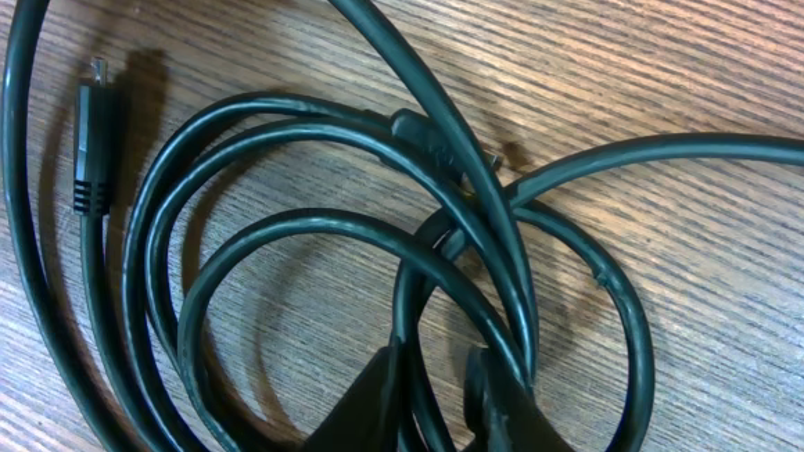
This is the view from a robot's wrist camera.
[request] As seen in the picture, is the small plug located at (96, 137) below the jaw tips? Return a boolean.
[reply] False
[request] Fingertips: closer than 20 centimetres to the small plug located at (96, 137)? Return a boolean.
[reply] True
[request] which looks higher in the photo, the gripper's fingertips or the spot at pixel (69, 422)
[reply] The gripper's fingertips
